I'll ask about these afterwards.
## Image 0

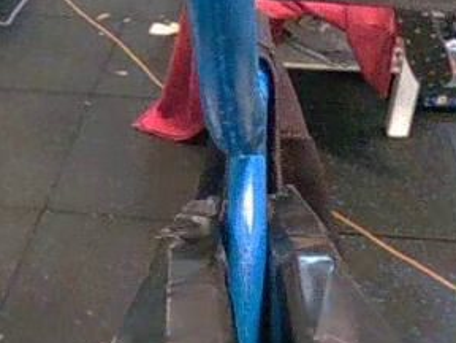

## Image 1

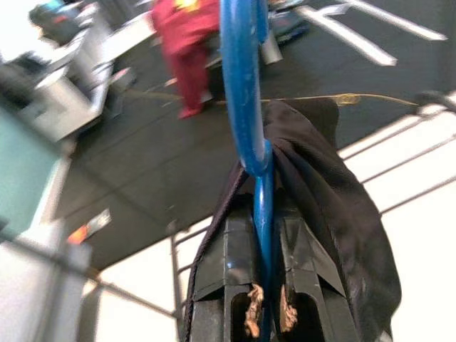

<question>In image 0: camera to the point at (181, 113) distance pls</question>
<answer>1422 mm.</answer>
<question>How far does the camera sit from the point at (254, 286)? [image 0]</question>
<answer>82 mm or so.</answer>
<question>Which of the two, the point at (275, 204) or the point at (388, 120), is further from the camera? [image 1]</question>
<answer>My answer is the point at (388, 120).</answer>
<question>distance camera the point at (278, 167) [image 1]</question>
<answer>95 mm or so.</answer>
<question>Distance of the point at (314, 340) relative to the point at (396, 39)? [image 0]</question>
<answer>I'd say 1125 mm.</answer>
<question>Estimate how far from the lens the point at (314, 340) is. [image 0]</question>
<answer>Its depth is about 71 mm.</answer>
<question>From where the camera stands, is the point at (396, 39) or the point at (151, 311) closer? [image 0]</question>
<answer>The point at (151, 311) is nearer.</answer>
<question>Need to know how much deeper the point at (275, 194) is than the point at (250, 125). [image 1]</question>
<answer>It's 22 mm deeper.</answer>
